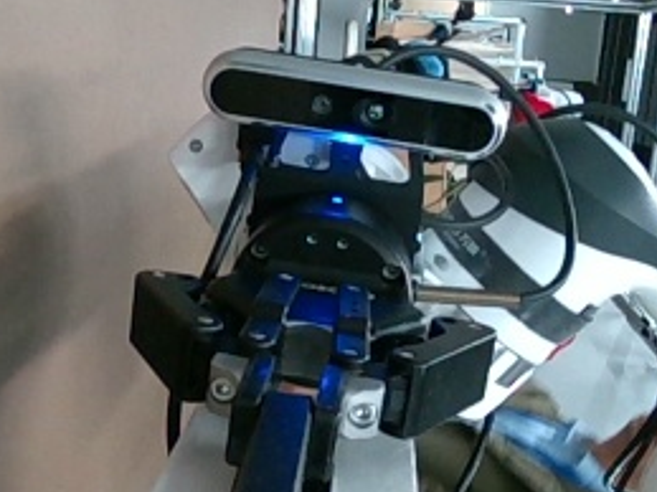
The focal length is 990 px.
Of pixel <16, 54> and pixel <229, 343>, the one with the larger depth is pixel <16, 54>.
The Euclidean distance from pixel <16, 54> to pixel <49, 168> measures 77 mm.
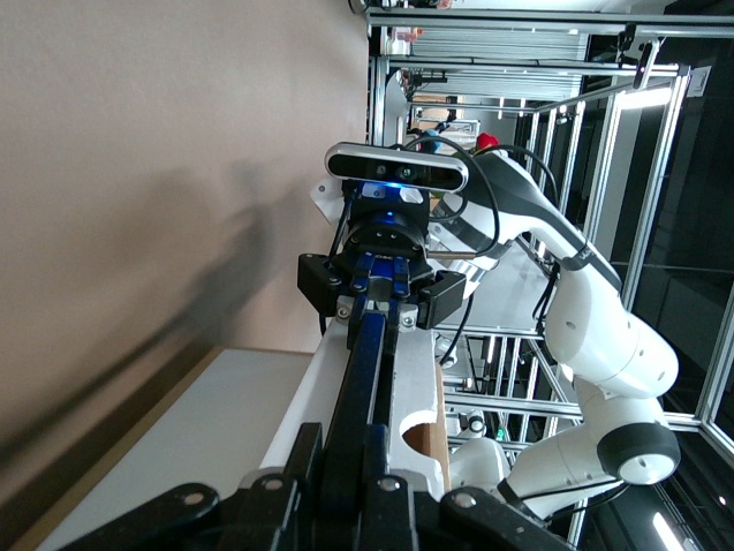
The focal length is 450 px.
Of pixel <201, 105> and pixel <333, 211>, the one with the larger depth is pixel <333, 211>.
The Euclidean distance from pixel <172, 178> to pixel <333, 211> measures 144 mm.
